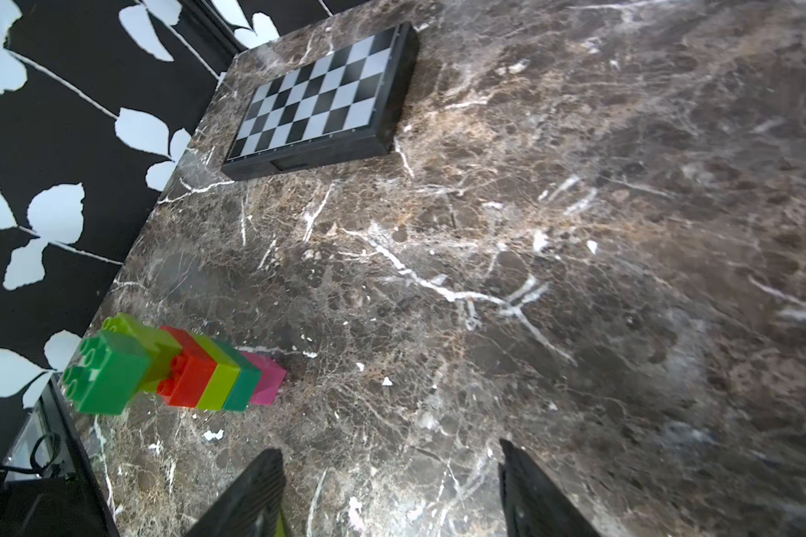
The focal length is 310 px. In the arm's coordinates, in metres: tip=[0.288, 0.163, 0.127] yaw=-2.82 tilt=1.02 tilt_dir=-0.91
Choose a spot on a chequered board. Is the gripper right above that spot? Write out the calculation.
Chequered board: pixel (318, 98)
Where the gripper would land: (485, 456)
Gap right in the picture ≈ -0.141 m
Gap up in the picture ≈ 0.357 m
Picture right, in the arm's axes = (cos(yaw), sin(yaw)) = (cos(-2.82), sin(-2.82)) = (-0.949, -0.316)
Picture up, in the arm's axes = (-sin(yaw), cos(yaw)) = (0.316, -0.949)
Move = gap right × picture right + gap up × picture up = -0.141 × (-0.949, -0.316) + 0.357 × (0.316, -0.949) = (0.247, -0.294) m
New position = tip + move = (0.288, 0.163) + (0.247, -0.294) = (0.535, -0.131) m
Distance to move = √(0.247² + (-0.294)²) = 0.384 m
Lined up (within 0.02 m)? 0.384 ≥ 0.02, so no
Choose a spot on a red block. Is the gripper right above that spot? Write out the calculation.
Red block: pixel (178, 369)
Where the gripper would land: (485, 456)
Gap right in the picture ≈ -0.172 m
Gap up in the picture ≈ 0.047 m
Picture right, in the arm's axes = (cos(yaw), sin(yaw)) = (cos(-2.82), sin(-2.82)) = (-0.949, -0.316)
Picture up, in the arm's axes = (-sin(yaw), cos(yaw)) = (0.316, -0.949)
Move = gap right × picture right + gap up × picture up = -0.172 × (-0.949, -0.316) + 0.047 × (0.316, -0.949) = (0.178, 0.010) m
New position = tip + move = (0.288, 0.163) + (0.178, 0.010) = (0.466, 0.173) m
Distance to move = √(0.178² + 0.010²) = 0.178 m
Lined up (within 0.02 m)? 0.178 ≥ 0.02, so no
